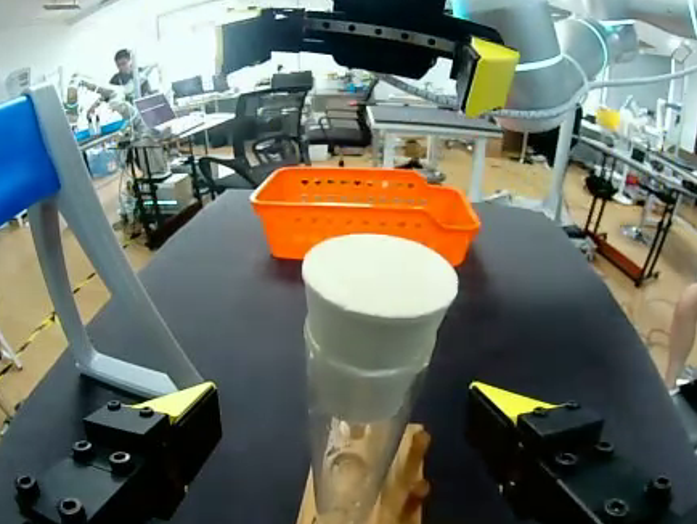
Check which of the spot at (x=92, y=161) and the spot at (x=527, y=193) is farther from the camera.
the spot at (x=92, y=161)
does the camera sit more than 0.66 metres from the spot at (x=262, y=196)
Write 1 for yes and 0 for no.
0
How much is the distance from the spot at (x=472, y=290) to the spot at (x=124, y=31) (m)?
approx. 6.36 metres
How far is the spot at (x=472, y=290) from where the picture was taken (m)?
approx. 0.41 metres
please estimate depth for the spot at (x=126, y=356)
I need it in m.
approx. 0.30 metres
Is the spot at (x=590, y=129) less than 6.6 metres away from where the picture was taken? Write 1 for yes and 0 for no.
1
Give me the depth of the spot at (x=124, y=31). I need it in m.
approx. 3.72 metres
